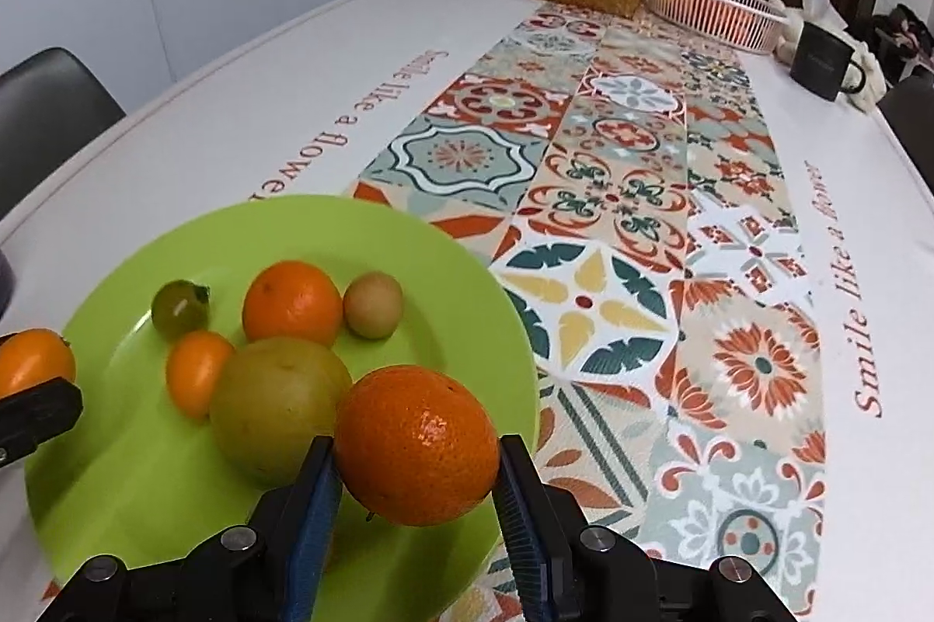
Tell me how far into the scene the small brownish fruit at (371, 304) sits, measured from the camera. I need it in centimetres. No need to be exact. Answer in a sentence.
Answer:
Relative to the camera, the small brownish fruit at (371, 304) sits at a depth of 19 centimetres.
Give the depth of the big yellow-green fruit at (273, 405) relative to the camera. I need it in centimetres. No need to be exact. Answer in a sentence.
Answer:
The camera sees the big yellow-green fruit at (273, 405) at a depth of 13 centimetres.
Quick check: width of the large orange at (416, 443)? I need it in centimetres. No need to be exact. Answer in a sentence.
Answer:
From the image, the width of the large orange at (416, 443) is estimated at 4 centimetres.
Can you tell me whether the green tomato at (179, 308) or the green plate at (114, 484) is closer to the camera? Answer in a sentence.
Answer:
Looking at the green tomato at (179, 308) and the green plate at (114, 484), the camera sits closer to the green plate.
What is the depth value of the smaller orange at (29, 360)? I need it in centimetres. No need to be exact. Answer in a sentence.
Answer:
Relative to the camera, the smaller orange at (29, 360) sits at a depth of 12 centimetres.
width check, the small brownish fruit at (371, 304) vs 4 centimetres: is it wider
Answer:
no
